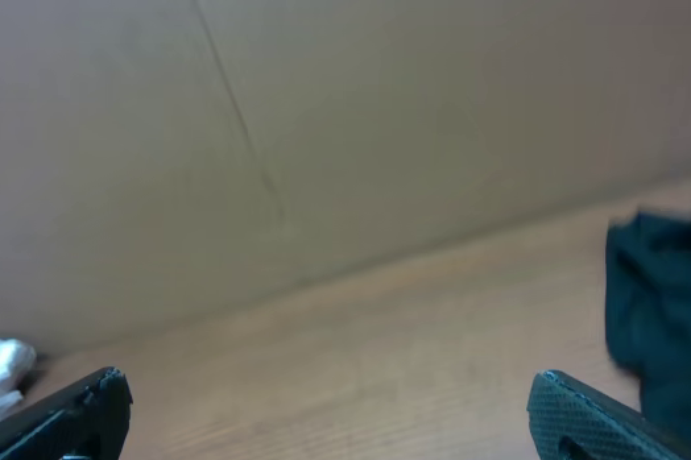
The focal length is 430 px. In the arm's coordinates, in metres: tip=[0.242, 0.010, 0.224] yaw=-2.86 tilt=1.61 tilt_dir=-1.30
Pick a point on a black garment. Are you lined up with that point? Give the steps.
Black garment: pixel (679, 298)
Where the gripper would land if it went straight down: below the image
Offset right in the image: about 0.248 m
Offset up in the image: about 0.248 m
Image right, in the arm's axes = (cos(yaw), sin(yaw)) = (cos(-2.86), sin(-2.86)) = (-0.961, -0.278)
Image up, in the arm's axes = (-sin(yaw), cos(yaw)) = (0.278, -0.961)
Move = offset right * image right + offset up * image up = 0.248 * (-0.961, -0.278) + 0.248 * (0.278, -0.961) = (-0.169, -0.307) m
Target = tip + move = (0.242, 0.010) + (-0.169, -0.307) = (0.073, -0.297) m
Distance to move = sqrt((-0.169)^2 + (-0.307)^2) = 0.350 m
Lined up (within 0.02 m)? 0.350 >= 0.02, so no
